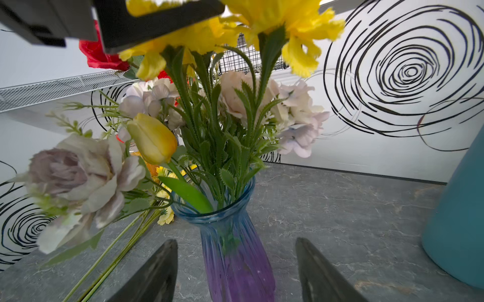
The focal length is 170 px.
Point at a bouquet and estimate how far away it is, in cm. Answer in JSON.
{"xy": [234, 116], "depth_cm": 15.1}
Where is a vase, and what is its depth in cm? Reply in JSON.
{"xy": [237, 265], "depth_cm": 21.1}
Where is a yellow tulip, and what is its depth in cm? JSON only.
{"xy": [155, 140], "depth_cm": 14.2}
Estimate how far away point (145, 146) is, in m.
0.139
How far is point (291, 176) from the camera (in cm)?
53.1
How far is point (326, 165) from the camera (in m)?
0.557
